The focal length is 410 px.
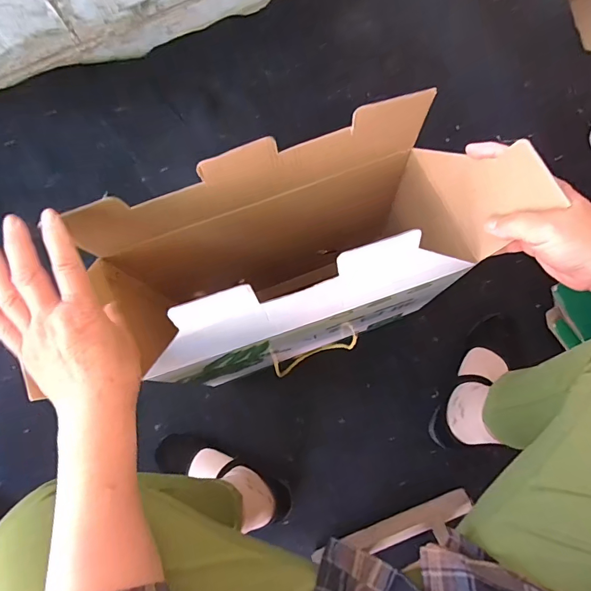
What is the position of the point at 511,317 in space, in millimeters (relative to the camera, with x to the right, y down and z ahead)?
(382, 38, 725)

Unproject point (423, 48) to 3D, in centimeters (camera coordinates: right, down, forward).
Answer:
(25.0, -48.4, 80.3)

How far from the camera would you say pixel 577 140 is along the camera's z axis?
0.74 metres

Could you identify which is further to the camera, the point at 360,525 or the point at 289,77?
the point at 289,77

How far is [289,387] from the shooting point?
29.34 inches

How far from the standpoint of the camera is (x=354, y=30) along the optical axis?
842mm

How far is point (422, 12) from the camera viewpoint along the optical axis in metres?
0.80

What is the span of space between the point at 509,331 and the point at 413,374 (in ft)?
0.62

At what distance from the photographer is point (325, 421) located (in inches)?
28.77

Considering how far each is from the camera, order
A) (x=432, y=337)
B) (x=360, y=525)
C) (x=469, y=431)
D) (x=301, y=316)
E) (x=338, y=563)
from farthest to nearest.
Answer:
(x=432, y=337)
(x=360, y=525)
(x=469, y=431)
(x=338, y=563)
(x=301, y=316)

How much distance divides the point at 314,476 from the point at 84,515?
19.76 inches

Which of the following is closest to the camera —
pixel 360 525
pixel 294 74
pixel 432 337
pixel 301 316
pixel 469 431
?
pixel 301 316

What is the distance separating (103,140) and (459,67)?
0.71 metres

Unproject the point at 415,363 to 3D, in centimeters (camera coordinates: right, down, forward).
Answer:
(21.1, 12.0, 72.6)

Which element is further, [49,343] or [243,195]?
[243,195]

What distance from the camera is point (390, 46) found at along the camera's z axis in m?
0.82

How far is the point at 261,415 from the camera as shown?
2.445 ft

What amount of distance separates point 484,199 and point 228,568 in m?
0.40

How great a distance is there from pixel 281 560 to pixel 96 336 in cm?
27.7

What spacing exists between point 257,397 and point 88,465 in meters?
0.48

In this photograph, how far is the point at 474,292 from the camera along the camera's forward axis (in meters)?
0.75

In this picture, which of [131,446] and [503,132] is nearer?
[131,446]

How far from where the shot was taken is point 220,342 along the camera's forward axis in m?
0.37
